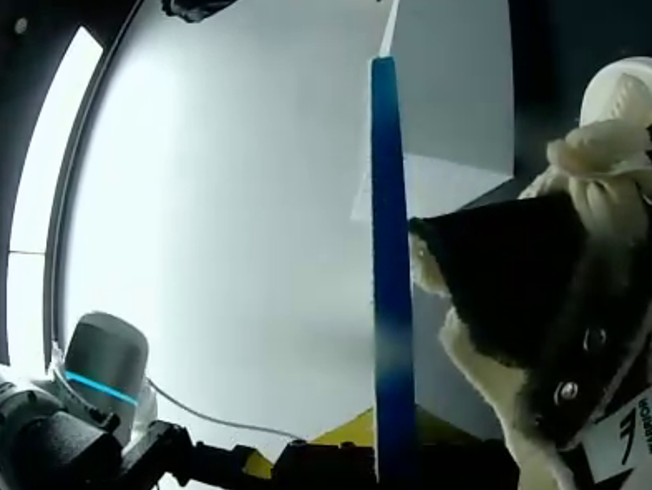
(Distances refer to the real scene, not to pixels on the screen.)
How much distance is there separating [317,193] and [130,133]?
1148mm

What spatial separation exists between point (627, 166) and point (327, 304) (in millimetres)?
1469

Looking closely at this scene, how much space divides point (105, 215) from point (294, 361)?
50.12 inches

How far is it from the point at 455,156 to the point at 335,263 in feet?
4.06

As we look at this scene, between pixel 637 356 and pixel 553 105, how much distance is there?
9.64 inches

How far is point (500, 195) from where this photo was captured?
0.33m

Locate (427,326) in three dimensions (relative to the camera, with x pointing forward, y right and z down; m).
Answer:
(0.545, 0.164, 0.133)

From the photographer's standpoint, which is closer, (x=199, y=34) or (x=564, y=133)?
(x=564, y=133)

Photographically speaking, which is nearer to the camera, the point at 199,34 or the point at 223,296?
the point at 223,296

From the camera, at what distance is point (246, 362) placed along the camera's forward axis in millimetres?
1508

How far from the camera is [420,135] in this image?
31.1 cm

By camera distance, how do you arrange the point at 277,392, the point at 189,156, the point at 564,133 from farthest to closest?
the point at 189,156, the point at 277,392, the point at 564,133

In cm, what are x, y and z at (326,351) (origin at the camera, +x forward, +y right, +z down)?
(149.5, -0.9, 46.2)

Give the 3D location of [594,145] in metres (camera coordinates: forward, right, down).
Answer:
(0.084, 0.082, -0.035)

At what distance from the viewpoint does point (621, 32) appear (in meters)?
0.14

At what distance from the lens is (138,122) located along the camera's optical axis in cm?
166.8

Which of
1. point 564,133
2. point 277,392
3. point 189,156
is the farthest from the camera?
point 189,156

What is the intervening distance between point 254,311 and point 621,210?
1.54 metres

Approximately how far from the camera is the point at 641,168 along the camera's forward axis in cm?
7.3

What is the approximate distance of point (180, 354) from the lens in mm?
1536

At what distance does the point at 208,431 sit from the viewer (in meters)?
1.47

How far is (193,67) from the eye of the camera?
1.68 metres

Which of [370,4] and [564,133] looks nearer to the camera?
[564,133]
